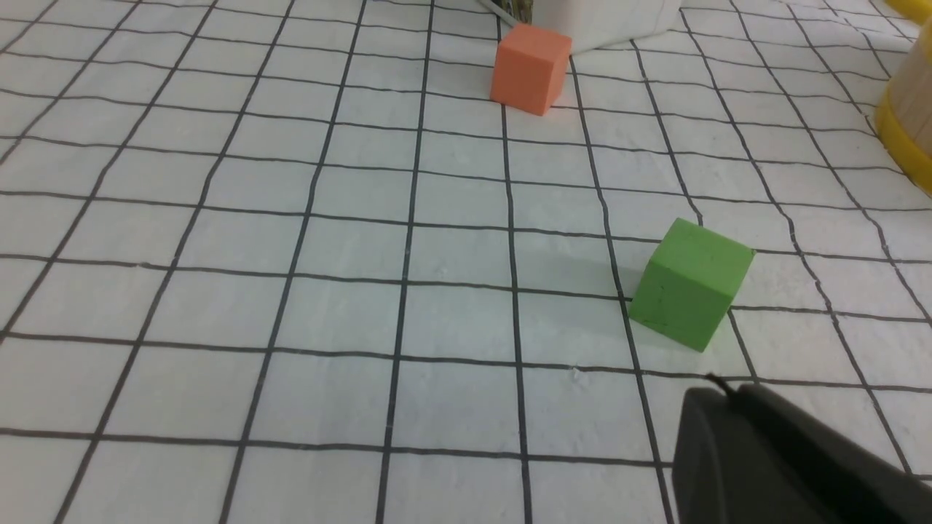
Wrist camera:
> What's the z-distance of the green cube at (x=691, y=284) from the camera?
260 mm.
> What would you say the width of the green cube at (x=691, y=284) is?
35 mm.
